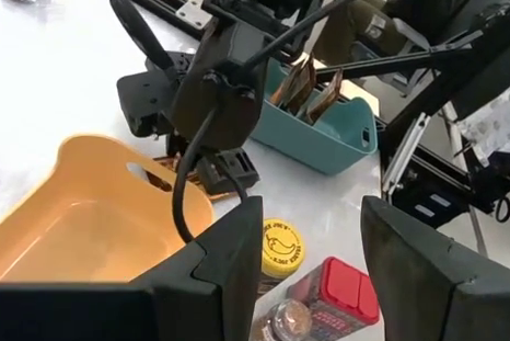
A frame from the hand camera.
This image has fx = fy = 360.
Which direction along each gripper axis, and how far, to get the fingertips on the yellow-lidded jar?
11 mm left, 118 mm down and 161 mm forward in the hand's frame.

